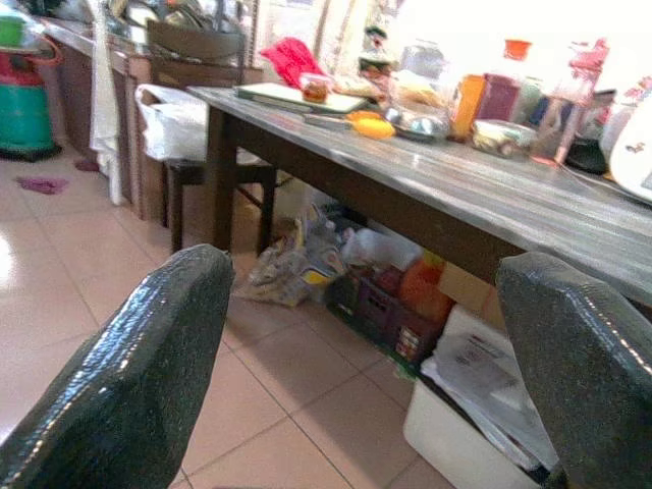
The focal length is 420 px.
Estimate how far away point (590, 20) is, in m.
1.00
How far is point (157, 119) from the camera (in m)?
1.36
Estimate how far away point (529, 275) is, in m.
0.09
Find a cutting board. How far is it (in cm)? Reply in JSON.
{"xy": [283, 97], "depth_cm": 98.5}
